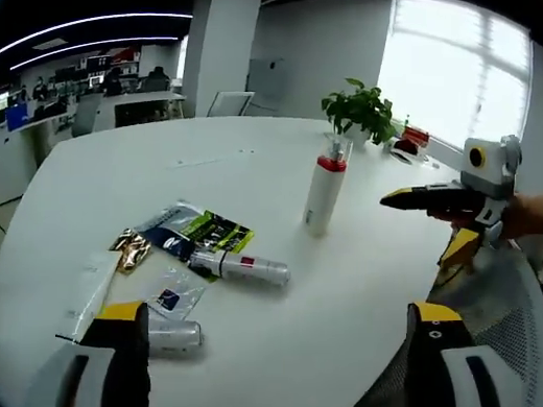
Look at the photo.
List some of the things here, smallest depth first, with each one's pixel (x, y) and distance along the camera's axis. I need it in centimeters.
- clear plastic packet: [175, 292]; 23.0 cm
- gold foil wrapper: [134, 247]; 26.5 cm
- green potted plant: [361, 116]; 89.7 cm
- gray mesh chair: [225, 103]; 121.9 cm
- gray mesh chair: [152, 82]; 285.0 cm

